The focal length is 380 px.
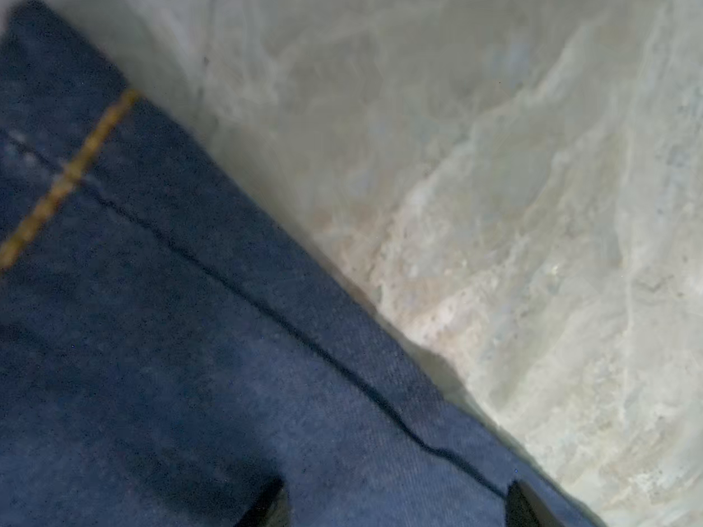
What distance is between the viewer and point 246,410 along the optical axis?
8.3 centimetres

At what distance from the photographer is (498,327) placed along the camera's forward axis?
8.8 centimetres

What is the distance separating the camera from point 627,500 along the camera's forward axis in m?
0.133

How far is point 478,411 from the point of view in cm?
9.8

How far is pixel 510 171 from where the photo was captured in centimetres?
7.3

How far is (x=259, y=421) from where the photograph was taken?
85mm

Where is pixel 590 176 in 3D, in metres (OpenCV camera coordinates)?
(0.052, -0.018, 0.076)

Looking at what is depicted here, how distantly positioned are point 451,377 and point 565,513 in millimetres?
86

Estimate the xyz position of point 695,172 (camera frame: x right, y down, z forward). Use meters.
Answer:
(0.082, -0.020, 0.080)

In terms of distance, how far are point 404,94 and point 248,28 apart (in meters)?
0.025

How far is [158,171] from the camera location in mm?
63

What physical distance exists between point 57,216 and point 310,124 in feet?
0.133

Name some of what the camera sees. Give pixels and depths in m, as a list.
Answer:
- orange hem stitching (11, 250): 0.065 m

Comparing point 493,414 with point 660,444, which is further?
point 660,444

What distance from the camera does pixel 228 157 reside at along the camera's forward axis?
0.064m

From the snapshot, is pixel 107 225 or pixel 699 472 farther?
pixel 699 472

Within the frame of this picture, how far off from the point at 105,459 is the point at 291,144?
7.1 centimetres

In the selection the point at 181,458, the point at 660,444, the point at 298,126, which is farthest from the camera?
the point at 660,444
